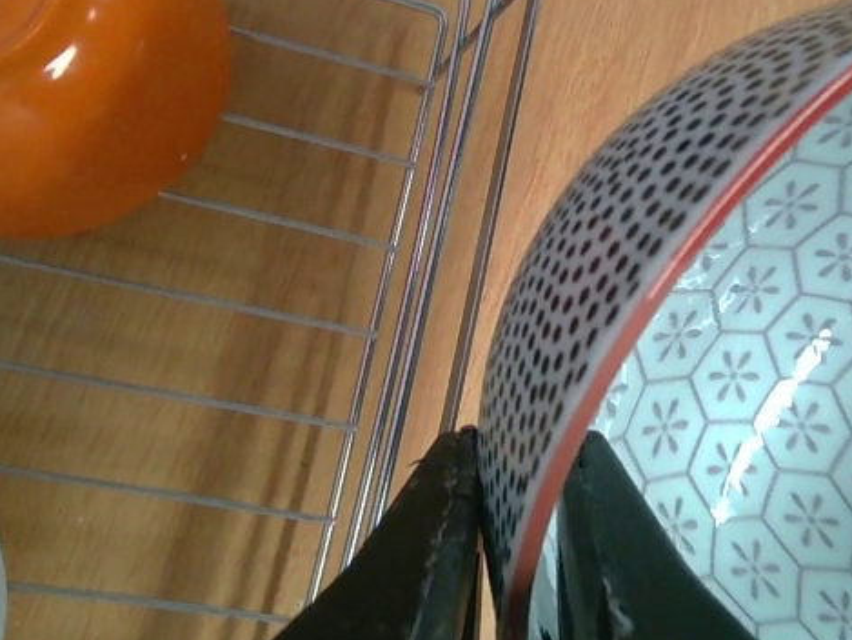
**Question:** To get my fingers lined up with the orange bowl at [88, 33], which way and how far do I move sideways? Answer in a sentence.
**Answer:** The left-right offset of the orange bowl with respect to the end effector is 4.5 inches to the left.

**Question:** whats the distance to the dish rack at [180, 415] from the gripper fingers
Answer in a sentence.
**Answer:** From the end effector fingertips to the dish rack at [180, 415] it is 7.4 inches.

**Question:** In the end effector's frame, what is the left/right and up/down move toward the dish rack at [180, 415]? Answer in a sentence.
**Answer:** The gripper should go 4.6 inches to the left and 3.6 inches down.

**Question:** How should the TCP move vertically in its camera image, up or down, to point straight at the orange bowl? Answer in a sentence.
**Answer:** In the camera picture, the vertical way to aim at the orange bowl is up.

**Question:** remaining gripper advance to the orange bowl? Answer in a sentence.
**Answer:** Along where the gripper points, the separation between its tips and the orange bowl is 4.4 inches.

